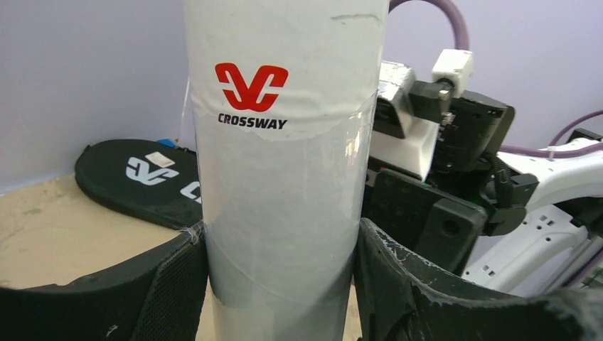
please estimate depth for the point at [237, 230]
Report lengths in millimeters. Digits only.

98

Depth of the point at [419, 168] from the viewer? Report lengths in millimeters. Digits only.

180

Distance of the point at [564, 243] from the lens? Report lengths in millimeters. Digits only.

403

please estimate depth for the point at [211, 268]
Report lengths in millimeters. Digits only.

116

The point at [564, 212] — depth? Report lengths in millimeters. Digits only.

411

